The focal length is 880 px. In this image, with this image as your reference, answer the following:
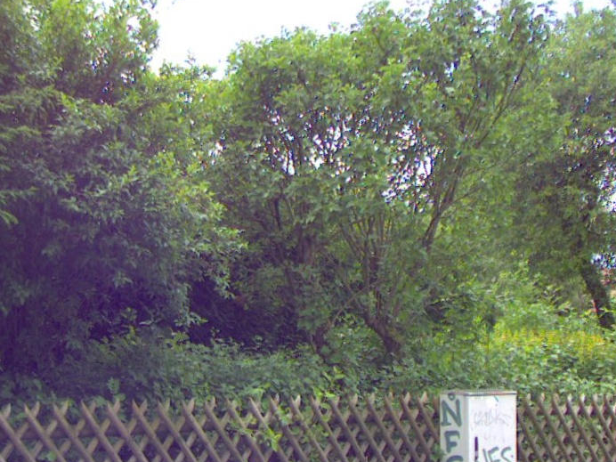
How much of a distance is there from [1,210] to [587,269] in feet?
38.4

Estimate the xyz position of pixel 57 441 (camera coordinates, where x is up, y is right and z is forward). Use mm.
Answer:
(-1341, -1662, 5597)

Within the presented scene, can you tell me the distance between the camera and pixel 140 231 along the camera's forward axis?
6.06 meters

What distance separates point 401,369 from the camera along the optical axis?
27.8 feet

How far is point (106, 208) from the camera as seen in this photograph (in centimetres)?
544

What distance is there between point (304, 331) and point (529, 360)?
4008 mm

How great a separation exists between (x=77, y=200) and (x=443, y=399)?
12.9 ft

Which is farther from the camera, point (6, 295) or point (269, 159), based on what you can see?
point (269, 159)

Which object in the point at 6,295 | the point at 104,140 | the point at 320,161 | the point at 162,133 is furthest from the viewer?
the point at 320,161

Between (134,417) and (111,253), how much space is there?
1.13m

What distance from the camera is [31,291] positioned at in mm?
6288

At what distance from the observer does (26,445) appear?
5430mm

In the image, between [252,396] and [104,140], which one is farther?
[252,396]

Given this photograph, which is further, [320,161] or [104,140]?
[320,161]

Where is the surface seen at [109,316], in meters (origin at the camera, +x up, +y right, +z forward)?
(-0.70, -1.73, 7.51)

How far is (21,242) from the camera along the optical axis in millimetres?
6274

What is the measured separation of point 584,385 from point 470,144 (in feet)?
9.97

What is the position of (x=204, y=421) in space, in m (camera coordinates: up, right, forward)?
(-1.35, -0.76, 6.40)

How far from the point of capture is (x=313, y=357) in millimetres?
8469

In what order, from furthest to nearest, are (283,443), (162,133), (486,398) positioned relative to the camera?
(486,398) → (283,443) → (162,133)

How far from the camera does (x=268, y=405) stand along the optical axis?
6.78m

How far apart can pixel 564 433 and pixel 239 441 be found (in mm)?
4080

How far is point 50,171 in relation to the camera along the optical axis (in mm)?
5580
